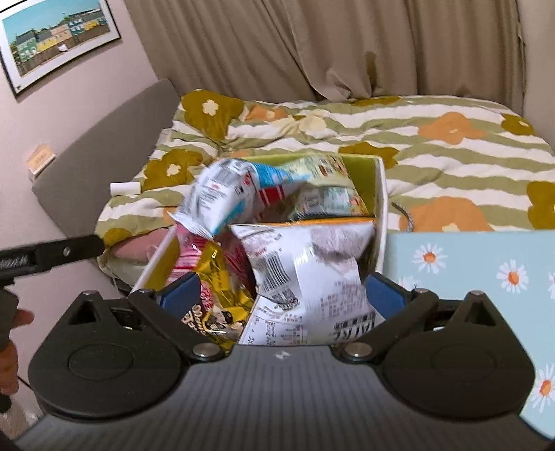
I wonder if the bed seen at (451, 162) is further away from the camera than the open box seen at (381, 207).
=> Yes.
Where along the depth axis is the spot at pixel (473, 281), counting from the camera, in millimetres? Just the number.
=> 274
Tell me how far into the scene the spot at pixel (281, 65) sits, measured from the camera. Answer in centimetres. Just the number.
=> 123.1
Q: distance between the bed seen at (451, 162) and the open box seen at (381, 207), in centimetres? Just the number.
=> 61.2
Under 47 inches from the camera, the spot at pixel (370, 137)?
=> Yes.
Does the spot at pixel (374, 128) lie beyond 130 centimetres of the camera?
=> No.
